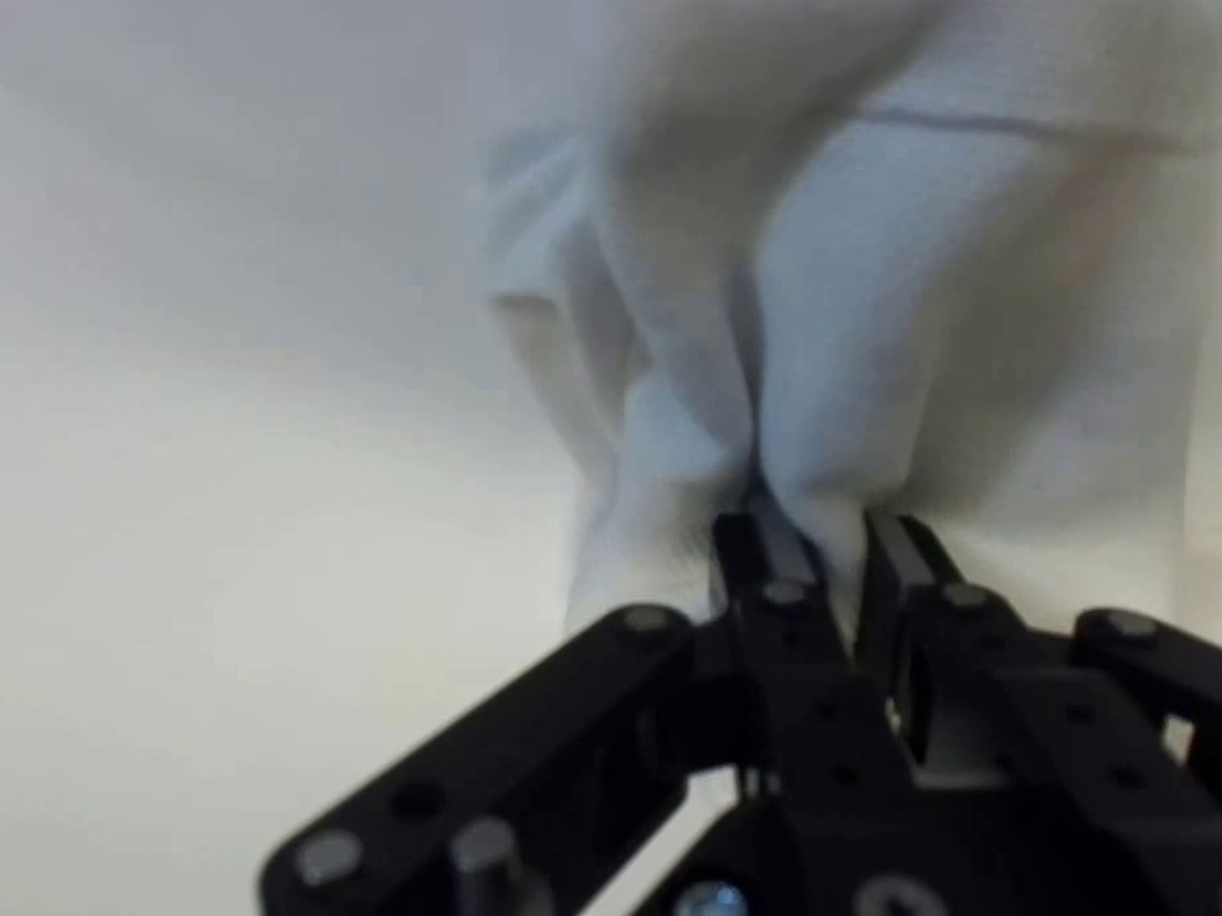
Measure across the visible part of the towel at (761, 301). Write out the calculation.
Physical span ~ 12.3 cm
Edges: (493, 301), (1204, 301)
Span in pixels = 1204 - 493 = 711 px
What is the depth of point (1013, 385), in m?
0.17
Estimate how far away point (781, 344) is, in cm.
16.2
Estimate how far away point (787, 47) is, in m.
0.14
